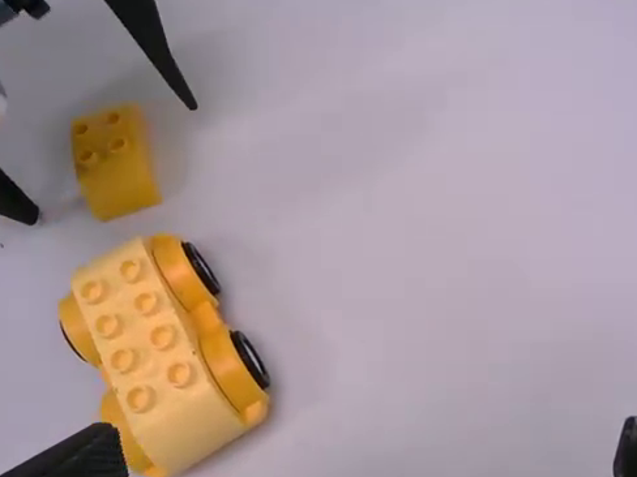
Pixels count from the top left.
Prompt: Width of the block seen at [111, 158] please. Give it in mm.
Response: Probably around 34 mm.

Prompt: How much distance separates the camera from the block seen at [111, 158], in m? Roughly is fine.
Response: I'd estimate 0.24 m.

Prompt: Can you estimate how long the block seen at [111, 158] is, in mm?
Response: It comes to about 51 mm.

